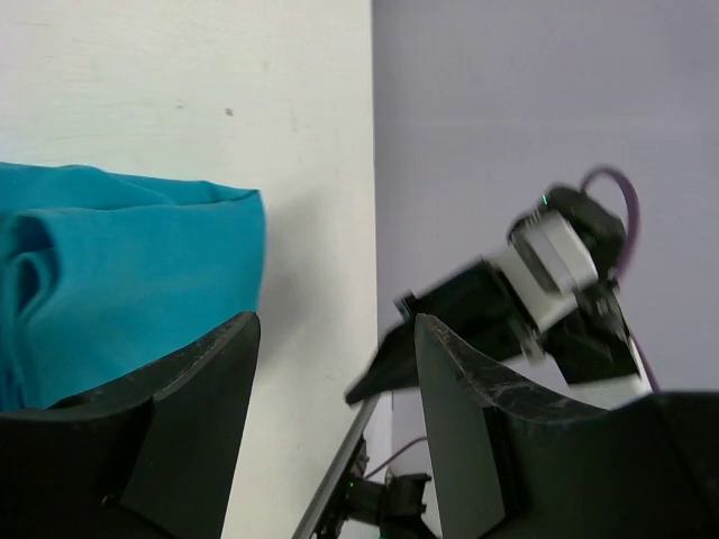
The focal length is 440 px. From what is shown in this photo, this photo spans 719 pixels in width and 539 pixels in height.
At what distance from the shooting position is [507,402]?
0.244 feet

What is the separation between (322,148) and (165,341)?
1.078 feet

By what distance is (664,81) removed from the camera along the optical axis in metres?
0.612

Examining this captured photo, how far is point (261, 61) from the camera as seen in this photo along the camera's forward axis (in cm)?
37.5

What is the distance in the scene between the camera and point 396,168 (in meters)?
0.778

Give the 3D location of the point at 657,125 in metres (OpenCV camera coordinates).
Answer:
(0.444, -0.215, 0.632)

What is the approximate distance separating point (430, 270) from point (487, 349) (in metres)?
0.541

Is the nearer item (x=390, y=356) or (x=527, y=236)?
(x=527, y=236)

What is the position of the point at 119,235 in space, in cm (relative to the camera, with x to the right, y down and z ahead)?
(-11.0, -1.8, 20.9)

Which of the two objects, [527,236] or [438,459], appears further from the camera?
[527,236]

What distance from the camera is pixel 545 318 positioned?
291 millimetres

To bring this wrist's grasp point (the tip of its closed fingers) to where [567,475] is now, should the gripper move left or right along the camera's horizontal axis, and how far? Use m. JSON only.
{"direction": "right", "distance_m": 0.030}

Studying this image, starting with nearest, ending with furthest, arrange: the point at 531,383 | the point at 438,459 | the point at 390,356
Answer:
1. the point at 531,383
2. the point at 438,459
3. the point at 390,356

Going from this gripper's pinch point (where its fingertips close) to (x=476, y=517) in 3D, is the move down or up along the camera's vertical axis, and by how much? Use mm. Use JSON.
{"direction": "down", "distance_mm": 26}

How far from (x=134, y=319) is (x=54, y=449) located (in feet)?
0.628

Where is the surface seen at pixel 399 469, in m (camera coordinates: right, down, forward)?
(0.112, 0.457, 1.023)

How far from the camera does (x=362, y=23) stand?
1.985 feet

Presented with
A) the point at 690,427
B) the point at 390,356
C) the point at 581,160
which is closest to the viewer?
the point at 690,427

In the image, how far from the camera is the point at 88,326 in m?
0.202

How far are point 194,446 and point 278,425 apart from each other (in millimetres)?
392

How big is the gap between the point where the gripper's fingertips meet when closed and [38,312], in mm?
126

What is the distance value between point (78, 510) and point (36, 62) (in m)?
0.220

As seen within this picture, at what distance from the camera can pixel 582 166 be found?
681mm

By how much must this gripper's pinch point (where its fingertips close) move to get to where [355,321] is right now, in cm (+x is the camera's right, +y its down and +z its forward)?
(1.2, 5.7, 53.4)

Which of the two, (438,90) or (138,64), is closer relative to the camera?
(138,64)

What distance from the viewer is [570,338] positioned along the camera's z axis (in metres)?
0.344
